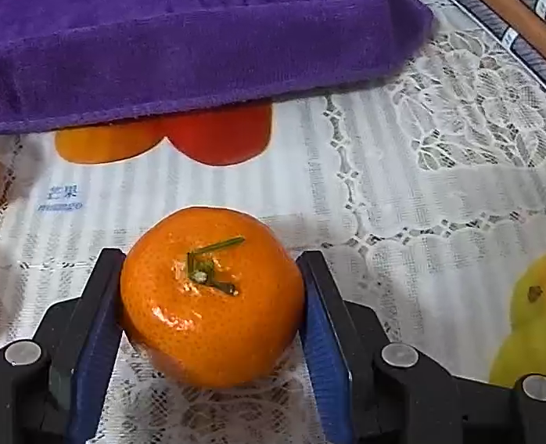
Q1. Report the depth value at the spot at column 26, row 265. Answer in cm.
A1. 14.1 cm

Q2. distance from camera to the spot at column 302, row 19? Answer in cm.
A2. 14.9 cm

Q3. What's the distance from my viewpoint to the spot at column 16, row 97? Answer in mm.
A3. 157 mm

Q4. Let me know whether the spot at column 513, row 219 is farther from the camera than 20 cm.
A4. Nope

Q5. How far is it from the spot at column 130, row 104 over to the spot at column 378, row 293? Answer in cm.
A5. 10.6 cm

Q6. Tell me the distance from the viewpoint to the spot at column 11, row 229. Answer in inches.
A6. 5.8 in

